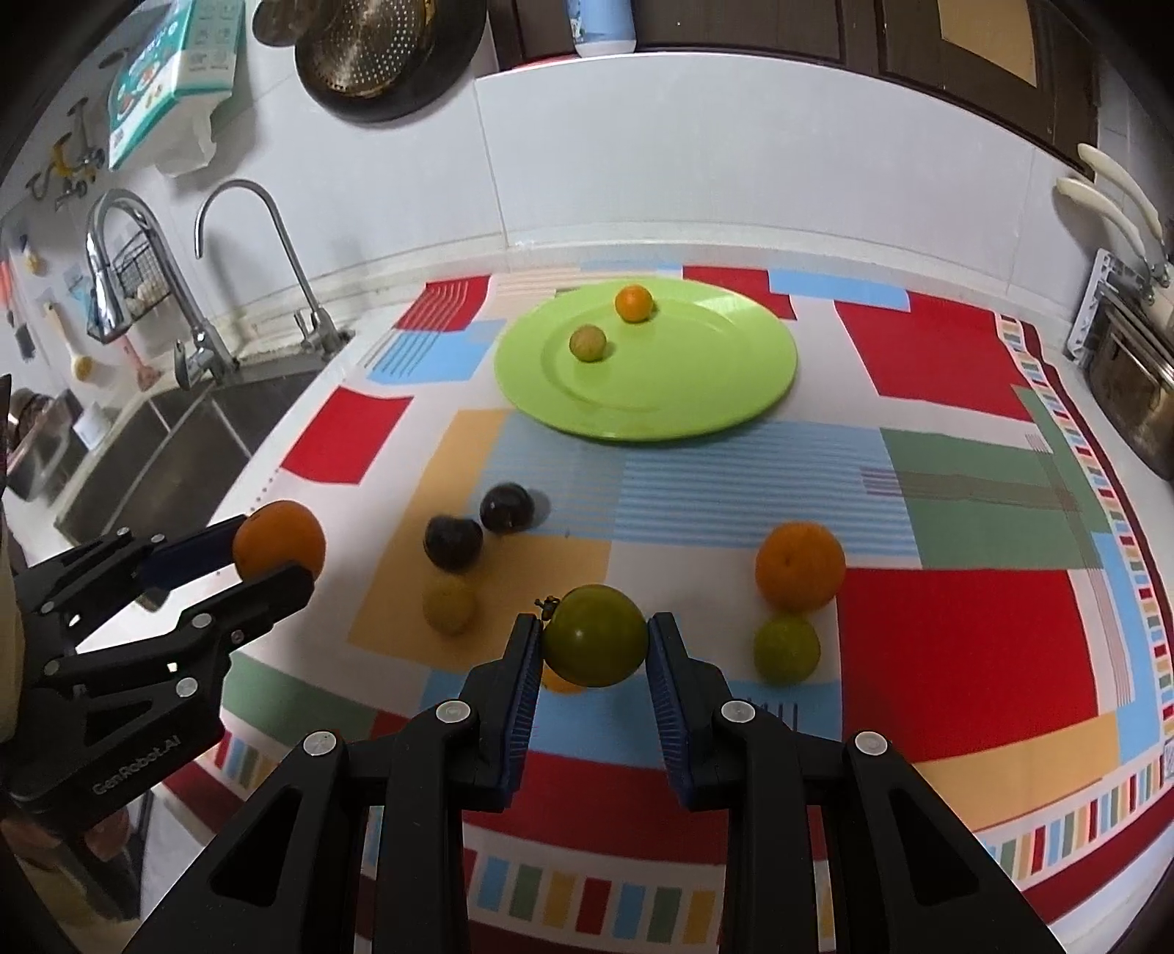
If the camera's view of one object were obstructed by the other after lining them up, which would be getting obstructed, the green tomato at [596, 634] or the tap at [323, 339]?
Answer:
The tap.
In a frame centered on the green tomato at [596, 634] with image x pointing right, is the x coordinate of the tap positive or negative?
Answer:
Negative.
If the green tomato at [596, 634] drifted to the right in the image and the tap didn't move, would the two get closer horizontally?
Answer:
No.
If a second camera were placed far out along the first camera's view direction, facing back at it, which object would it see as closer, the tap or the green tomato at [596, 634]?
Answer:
The tap.
